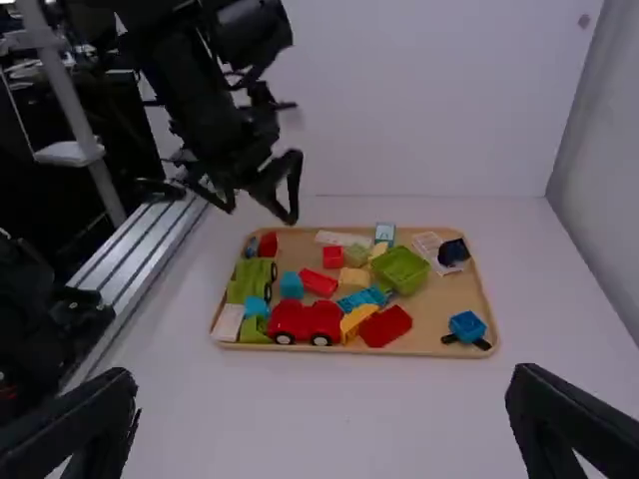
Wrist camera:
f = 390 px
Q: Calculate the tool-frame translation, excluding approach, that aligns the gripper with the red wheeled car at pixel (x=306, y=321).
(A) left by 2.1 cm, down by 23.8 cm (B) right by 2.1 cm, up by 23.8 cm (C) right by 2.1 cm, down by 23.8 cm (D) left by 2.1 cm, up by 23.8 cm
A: (A) left by 2.1 cm, down by 23.8 cm
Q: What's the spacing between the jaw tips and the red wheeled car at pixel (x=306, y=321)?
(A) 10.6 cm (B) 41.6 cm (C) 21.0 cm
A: (B) 41.6 cm
